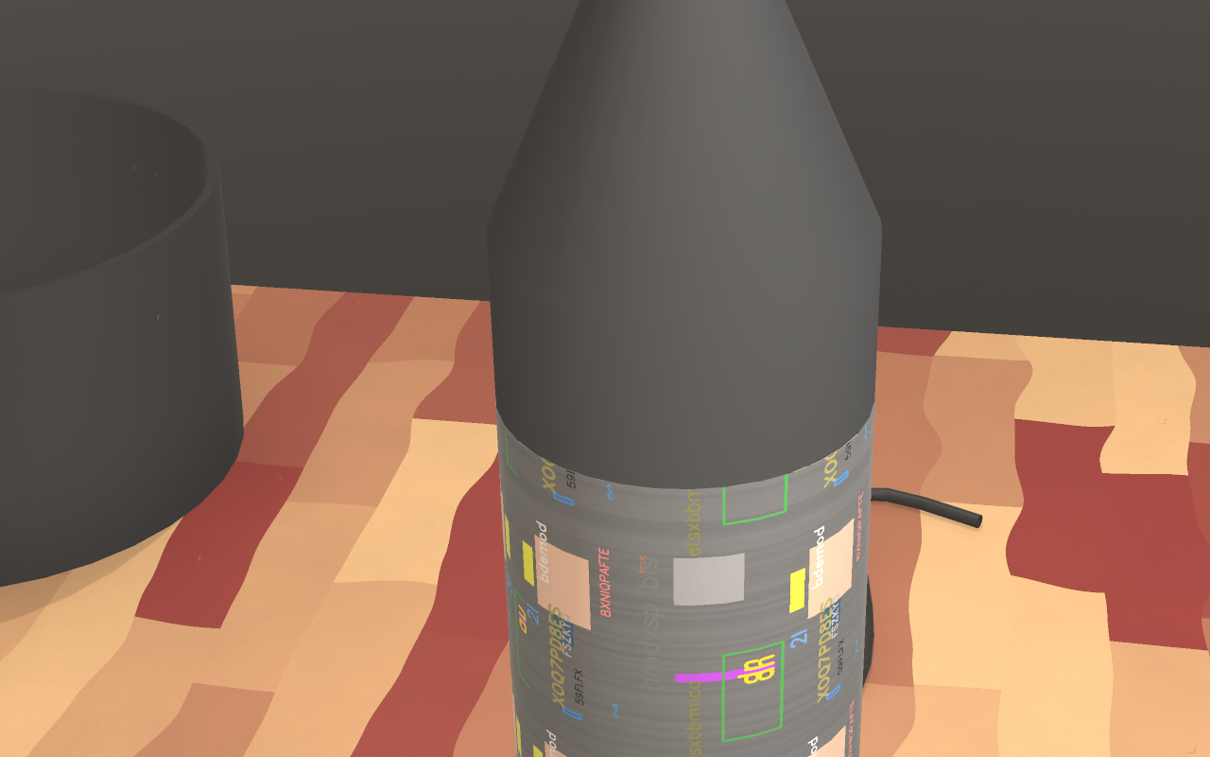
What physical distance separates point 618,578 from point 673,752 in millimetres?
42

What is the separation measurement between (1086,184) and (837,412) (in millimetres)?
2205

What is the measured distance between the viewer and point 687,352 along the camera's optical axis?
37.4cm

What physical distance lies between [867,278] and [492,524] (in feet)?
0.931

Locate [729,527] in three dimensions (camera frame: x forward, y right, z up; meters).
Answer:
(0.393, 0.023, -0.028)

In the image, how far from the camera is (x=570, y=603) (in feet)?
1.348

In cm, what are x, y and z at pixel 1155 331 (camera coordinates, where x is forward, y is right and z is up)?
(219.5, 57.5, 4.9)

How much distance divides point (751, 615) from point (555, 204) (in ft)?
0.293

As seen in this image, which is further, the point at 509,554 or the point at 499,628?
the point at 499,628

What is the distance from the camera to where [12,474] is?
613 millimetres

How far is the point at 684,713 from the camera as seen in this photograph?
1.358 feet

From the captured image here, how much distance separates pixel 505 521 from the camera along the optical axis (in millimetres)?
426

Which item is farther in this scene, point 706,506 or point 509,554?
point 509,554

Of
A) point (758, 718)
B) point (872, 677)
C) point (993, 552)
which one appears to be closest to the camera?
point (758, 718)

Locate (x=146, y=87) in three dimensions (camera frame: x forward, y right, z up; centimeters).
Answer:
(287.8, -62.9, 39.8)

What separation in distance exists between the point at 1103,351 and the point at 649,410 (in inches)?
15.64

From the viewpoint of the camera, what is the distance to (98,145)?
727 millimetres

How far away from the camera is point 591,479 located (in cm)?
39.3

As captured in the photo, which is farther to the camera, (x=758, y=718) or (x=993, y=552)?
(x=993, y=552)

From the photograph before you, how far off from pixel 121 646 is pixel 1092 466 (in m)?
0.308

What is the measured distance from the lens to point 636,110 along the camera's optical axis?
36.9 centimetres

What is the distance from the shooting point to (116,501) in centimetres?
63.7

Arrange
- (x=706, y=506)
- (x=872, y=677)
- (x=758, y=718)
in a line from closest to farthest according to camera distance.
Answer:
(x=706, y=506)
(x=758, y=718)
(x=872, y=677)
